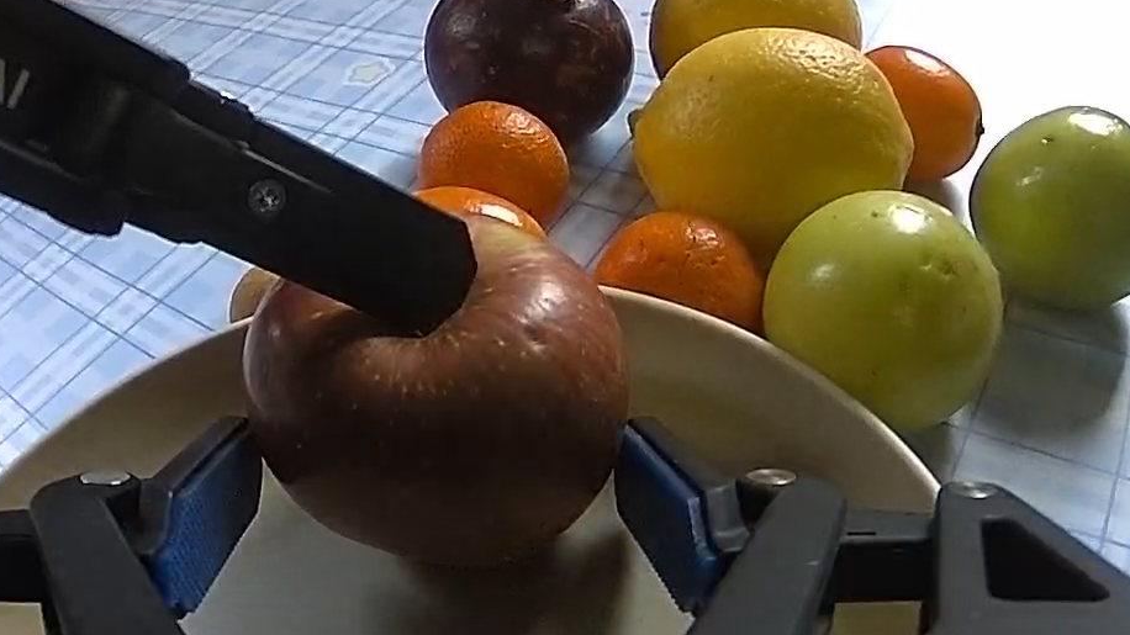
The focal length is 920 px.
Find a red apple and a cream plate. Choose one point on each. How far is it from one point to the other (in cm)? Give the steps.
Red apple: pixel (463, 442), depth: about 11.2 cm
Cream plate: pixel (305, 603), depth: about 16.2 cm
Difference across the image: about 5.4 cm
Depth difference = 16.2 - 11.2 = 5.0 cm
Distance = sqrt(difference across the image^2 + depth difference^2) = sqrt(5.4^2 + 5.0^2) = 7.4 cm
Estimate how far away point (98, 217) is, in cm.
10.0
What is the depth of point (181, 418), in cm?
16.1
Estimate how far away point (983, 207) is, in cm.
17.2
